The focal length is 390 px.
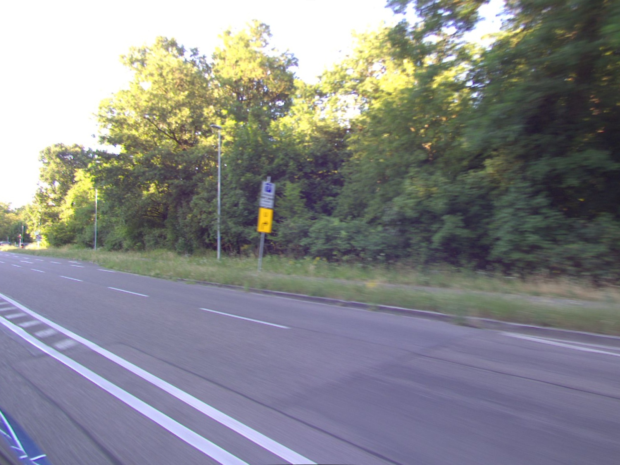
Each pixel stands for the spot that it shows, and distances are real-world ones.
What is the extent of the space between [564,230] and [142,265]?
19.9 meters

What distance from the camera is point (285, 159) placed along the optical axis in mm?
24509

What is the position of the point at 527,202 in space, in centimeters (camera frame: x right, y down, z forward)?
(738, -98, 1302)

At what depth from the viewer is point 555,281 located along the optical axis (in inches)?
483

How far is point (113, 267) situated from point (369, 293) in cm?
2005

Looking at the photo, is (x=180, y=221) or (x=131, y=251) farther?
(x=131, y=251)

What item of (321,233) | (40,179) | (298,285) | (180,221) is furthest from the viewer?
(40,179)

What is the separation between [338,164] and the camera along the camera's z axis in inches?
1029

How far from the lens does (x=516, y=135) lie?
10.6m

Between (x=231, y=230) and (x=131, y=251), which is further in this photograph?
(x=131, y=251)

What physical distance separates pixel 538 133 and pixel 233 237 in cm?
1883

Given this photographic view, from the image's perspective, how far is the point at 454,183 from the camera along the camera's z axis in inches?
660

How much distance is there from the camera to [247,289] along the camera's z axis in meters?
13.1

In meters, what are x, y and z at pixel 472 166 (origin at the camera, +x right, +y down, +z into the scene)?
(7.74, -3.04, 18.31)

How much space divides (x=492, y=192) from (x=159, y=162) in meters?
27.2

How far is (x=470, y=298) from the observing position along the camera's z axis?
29.5ft

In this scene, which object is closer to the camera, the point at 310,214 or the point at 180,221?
the point at 310,214

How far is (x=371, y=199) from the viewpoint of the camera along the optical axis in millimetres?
19436

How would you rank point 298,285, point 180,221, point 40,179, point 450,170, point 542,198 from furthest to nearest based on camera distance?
point 40,179, point 180,221, point 450,170, point 542,198, point 298,285

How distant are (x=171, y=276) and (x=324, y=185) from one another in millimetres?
11741

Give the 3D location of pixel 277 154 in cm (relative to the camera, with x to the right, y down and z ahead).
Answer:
(-211, -492, 2510)

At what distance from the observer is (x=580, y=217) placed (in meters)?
14.1

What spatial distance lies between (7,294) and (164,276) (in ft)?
24.6
